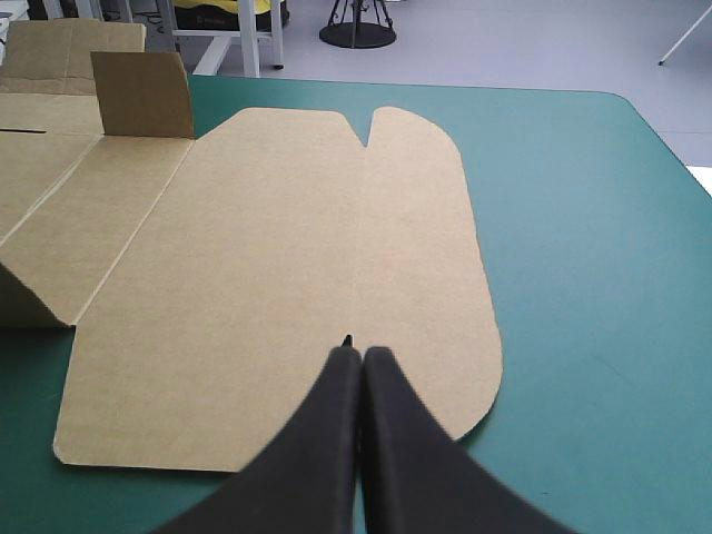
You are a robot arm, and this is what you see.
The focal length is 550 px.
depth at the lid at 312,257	0.42 m
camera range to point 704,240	0.47 m
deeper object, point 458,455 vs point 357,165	Point 357,165
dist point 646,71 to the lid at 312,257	3.04 m
